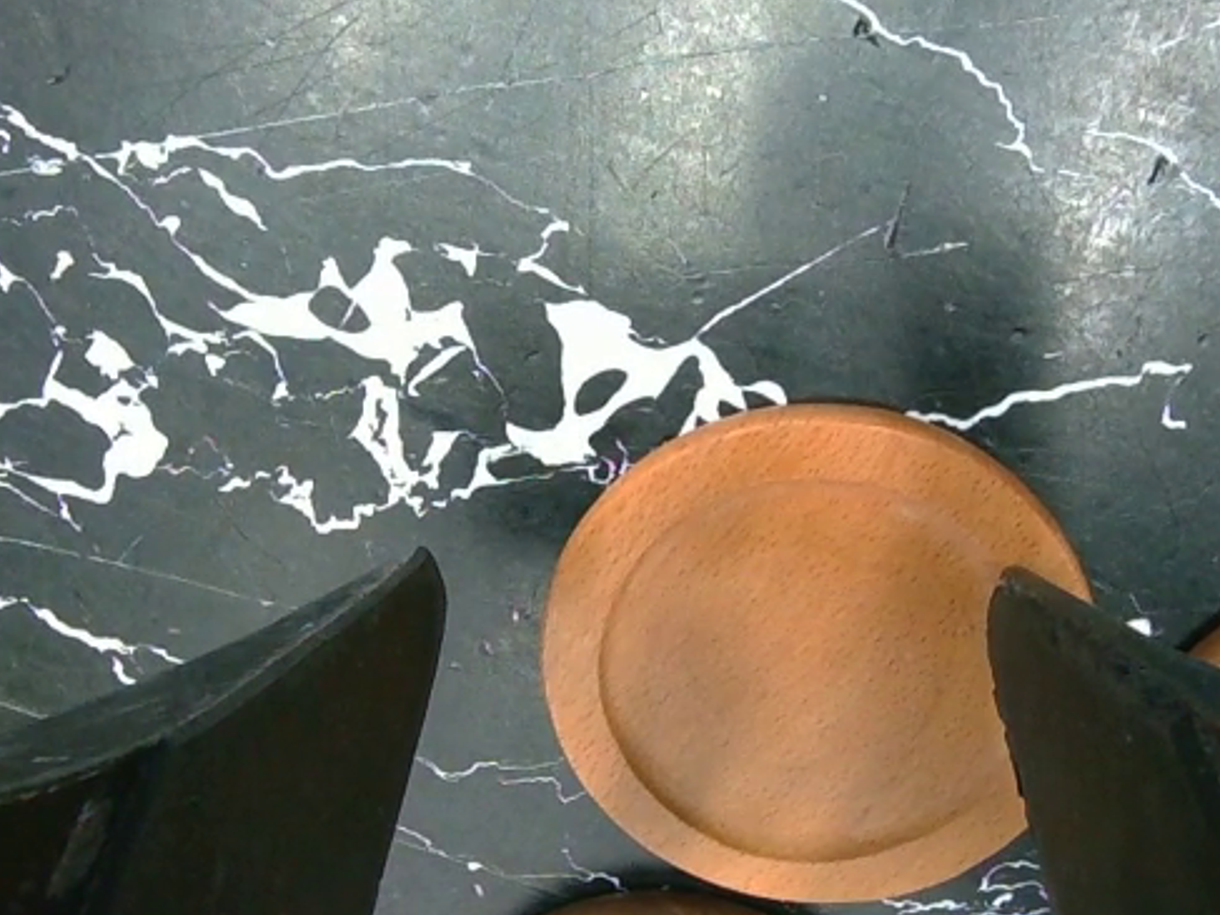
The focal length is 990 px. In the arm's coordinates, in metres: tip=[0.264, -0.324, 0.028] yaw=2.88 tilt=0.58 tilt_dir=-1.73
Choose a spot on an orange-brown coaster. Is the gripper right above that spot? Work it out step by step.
Orange-brown coaster: at (770, 688)
Where the gripper would land: (711, 573)
Offset right in the image ≈ 0.010 m
Offset up in the image ≈ -0.020 m
Image right, in the arm's axes = (cos(yaw), sin(yaw)) = (cos(2.88), sin(2.88)) = (-0.966, 0.259)
Image up, in the arm's axes = (-sin(yaw), cos(yaw)) = (-0.259, -0.966)
Move = offset right × image right + offset up × image up = 0.010 × (-0.966, 0.259) + (-0.020) × (-0.259, -0.966) = (-0.004, 0.022) m
Goal = tip + move = (0.264, -0.324) + (-0.004, 0.022) = (0.260, -0.302) m
Distance to move = √((-0.004)² + 0.022²) = 0.022 m
Lined up (within 0.02 m)? 0.022 ≥ 0.02, so no
